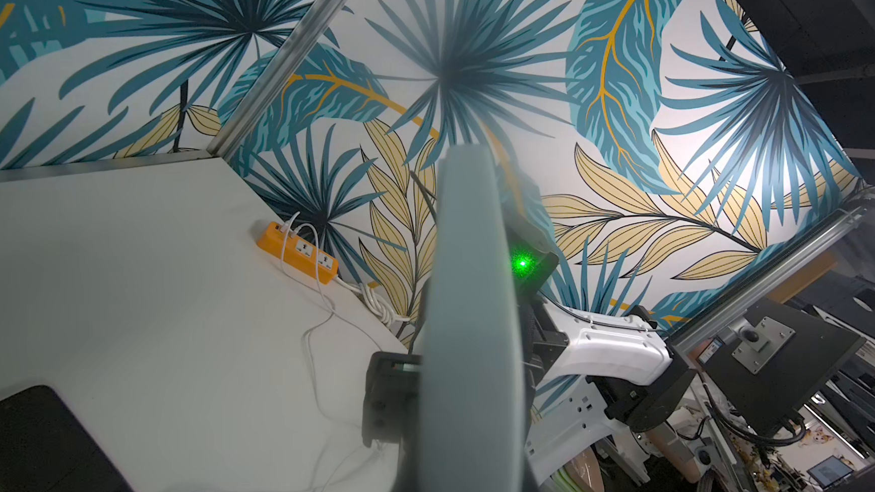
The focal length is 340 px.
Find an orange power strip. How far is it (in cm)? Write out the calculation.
Location: (300, 250)
Opposite edges: (264, 233), (335, 276)
Apparent span = √((335 - 264)² + (276 - 233)²) = 83 px
True span ≈ 15.8 cm
Depth = focal length · true span / apparent span = 340 · 15.8 / 83 = 64.7 cm
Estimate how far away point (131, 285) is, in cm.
44.1
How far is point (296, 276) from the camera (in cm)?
67.1
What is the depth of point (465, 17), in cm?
68.6
